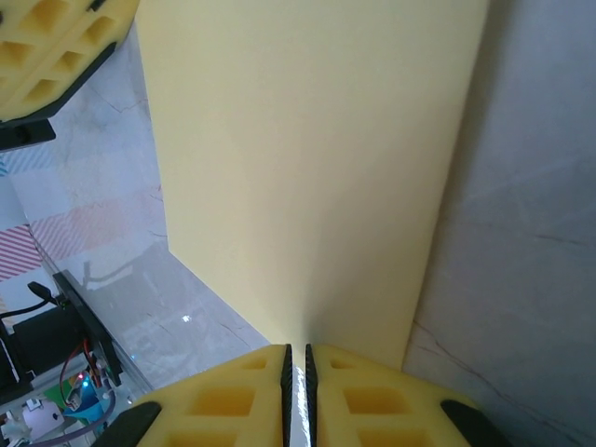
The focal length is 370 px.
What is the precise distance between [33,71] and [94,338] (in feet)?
1.18

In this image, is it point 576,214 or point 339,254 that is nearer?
point 576,214

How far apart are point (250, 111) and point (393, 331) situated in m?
0.05

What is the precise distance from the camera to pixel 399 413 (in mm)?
64

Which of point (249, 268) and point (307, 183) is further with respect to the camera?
point (249, 268)

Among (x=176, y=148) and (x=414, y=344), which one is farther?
(x=176, y=148)

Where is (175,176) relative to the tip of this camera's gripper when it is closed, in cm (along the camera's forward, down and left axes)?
(2.4, -5.0, 3.9)

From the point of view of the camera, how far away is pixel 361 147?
0.200 feet

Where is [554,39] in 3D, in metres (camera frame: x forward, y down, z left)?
(0.038, -0.019, -0.027)

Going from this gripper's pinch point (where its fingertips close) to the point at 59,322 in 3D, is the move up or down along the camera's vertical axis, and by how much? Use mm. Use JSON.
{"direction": "down", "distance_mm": 74}

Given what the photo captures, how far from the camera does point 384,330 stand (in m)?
0.07

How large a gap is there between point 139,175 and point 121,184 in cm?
2.6

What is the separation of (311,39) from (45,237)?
21.60 inches

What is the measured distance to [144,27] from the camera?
99 mm

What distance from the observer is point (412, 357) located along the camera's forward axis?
2.73 inches

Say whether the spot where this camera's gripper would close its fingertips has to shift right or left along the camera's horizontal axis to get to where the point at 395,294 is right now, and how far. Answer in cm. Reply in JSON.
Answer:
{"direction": "right", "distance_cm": 1.7}

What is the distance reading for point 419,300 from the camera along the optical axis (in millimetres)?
63

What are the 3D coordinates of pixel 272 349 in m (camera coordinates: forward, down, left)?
(0.084, 0.029, 0.005)

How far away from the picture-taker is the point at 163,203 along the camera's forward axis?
0.436 ft

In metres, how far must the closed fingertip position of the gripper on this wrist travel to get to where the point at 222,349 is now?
0.06

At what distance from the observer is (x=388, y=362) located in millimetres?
75

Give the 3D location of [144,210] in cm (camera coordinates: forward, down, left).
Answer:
(15.3, -0.6, 6.2)

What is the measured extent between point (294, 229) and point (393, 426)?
4.3 cm

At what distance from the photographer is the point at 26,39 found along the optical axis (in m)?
0.08

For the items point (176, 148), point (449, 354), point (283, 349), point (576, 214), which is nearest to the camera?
point (576, 214)

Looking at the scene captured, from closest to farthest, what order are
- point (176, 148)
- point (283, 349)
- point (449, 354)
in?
1. point (449, 354)
2. point (283, 349)
3. point (176, 148)

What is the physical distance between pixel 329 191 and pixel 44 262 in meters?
0.71
